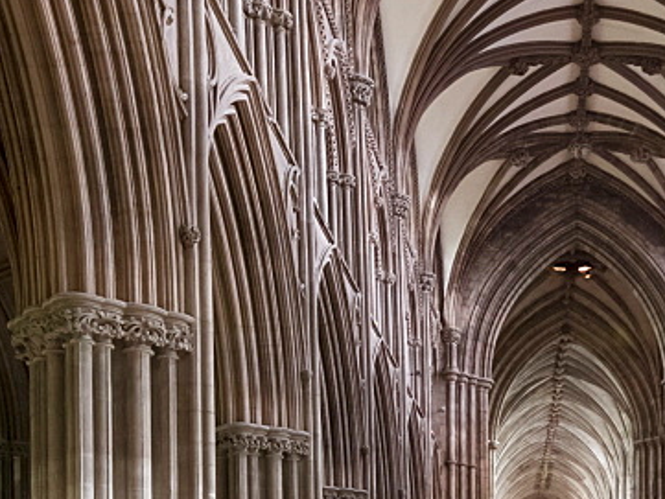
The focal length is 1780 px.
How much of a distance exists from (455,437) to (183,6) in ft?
127

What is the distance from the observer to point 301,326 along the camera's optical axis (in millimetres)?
24806

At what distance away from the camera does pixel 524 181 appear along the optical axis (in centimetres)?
5381

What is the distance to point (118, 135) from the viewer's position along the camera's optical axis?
1710 cm

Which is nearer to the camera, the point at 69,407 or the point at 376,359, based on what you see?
the point at 69,407

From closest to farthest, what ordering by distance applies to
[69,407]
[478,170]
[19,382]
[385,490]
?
[69,407], [19,382], [385,490], [478,170]

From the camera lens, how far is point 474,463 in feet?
185

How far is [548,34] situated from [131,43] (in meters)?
27.8

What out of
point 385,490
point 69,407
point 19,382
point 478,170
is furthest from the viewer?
point 478,170

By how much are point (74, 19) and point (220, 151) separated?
4.91m

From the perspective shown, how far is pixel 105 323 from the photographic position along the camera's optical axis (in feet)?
55.2

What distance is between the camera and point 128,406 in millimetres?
17205

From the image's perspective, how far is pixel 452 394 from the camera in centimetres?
5584

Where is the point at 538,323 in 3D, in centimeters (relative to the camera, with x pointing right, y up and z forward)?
(755, -270, 6504)

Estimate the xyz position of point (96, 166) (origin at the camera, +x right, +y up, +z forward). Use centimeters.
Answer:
(-218, 77, 1701)

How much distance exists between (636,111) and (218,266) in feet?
90.1

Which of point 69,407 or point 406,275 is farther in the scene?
point 406,275

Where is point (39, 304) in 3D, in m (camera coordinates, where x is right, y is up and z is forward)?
(-2.67, -0.51, 16.83)

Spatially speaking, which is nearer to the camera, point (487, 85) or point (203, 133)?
point (203, 133)

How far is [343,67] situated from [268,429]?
10.6 metres

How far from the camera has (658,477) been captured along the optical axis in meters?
61.9

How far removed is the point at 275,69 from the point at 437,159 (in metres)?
22.9

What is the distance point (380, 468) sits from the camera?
39473 millimetres
